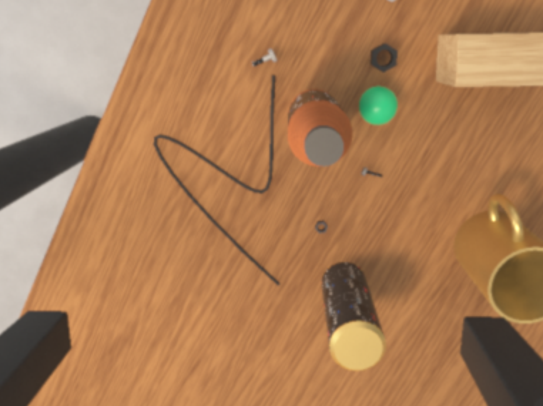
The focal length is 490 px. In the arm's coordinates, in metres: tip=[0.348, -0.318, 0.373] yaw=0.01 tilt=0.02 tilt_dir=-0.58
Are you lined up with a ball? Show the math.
Ball: at (378, 106)
Going straight down, the gripper lands at: (283, 101)
Offset right in the image ≈ 0.095 m
Offset up in the image ≈ 0.001 m
Image right, in the arm's axes = (cos(yaw), sin(yaw)) = (cos(0.01), sin(0.01)) = (1.000, 0.010)
Image up, in the arm's axes = (-sin(yaw), cos(yaw)) = (-0.010, 1.000)
Move = offset right · image right + offset up · image up = 0.095 · (1.000, 0.010) + 0.001 · (-0.010, 1.000) = (0.095, 0.002) m
New position = tip + move = (0.348, -0.318) + (0.095, 0.002) = (0.443, -0.316) m
Distance to move = √(0.095² + 0.002²) = 0.095 m
Lined up (within 0.02 m)? 0.095 ≥ 0.02, so no
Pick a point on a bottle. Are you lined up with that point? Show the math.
Bottle: at (321, 137)
Going straight down, the gripper lands at: (283, 101)
Offset right in the image ≈ 0.030 m
Offset up in the image ≈ -0.007 m
Image right, in the arm's axes = (cos(yaw), sin(yaw)) = (cos(0.01), sin(0.01)) = (1.000, 0.010)
Image up, in the arm's axes = (-sin(yaw), cos(yaw)) = (-0.010, 1.000)
Move = offset right · image right + offset up · image up = 0.030 · (1.000, 0.010) + (-0.007) · (-0.010, 1.000) = (0.030, -0.007) m
New position = tip + move = (0.348, -0.318) + (0.030, -0.007) = (0.378, -0.325) m
Distance to move = √(0.030² + (-0.007)²) = 0.031 m
Lined up (within 0.02 m)? 0.031 ≥ 0.02, so no
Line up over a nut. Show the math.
Nut: at (392, 57)
Going straight down, the gripper lands at: (283, 101)
Offset right in the image ≈ 0.111 m
Offset up in the image ≈ 0.047 m
Image right, in the arm's axes = (cos(yaw), sin(yaw)) = (cos(0.01), sin(0.01)) = (1.000, 0.010)
Image up, in the arm's axes = (-sin(yaw), cos(yaw)) = (-0.010, 1.000)
Move = offset right · image right + offset up · image up = 0.111 · (1.000, 0.010) + 0.047 · (-0.010, 1.000) = (0.111, 0.048) m
New position = tip + move = (0.348, -0.318) + (0.111, 0.048) = (0.459, -0.270) m
Distance to move = √(0.111² + 0.048²) = 0.121 m
Already lined up (within 0.02 m)? 0.121 ≥ 0.02, so no
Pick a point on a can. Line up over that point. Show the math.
Can: at (351, 318)
Going straight down, the gripper lands at: (283, 101)
Offset right in the image ≈ 0.064 m
Offset up in the image ≈ -0.187 m
Image right, in the arm's axes = (cos(yaw), sin(yaw)) = (cos(0.01), sin(0.01)) = (1.000, 0.010)
Image up, in the arm's axes = (-sin(yaw), cos(yaw)) = (-0.010, 1.000)
Move = offset right · image right + offset up · image up = 0.064 · (1.000, 0.010) + (-0.187) · (-0.010, 1.000) = (0.066, -0.186) m
New position = tip + move = (0.348, -0.318) + (0.066, -0.186) = (0.414, -0.504) m
Distance to move = √(0.066² + (-0.186)²) = 0.197 m
Already lined up (within 0.02 m)? 0.197 ≥ 0.02, so no
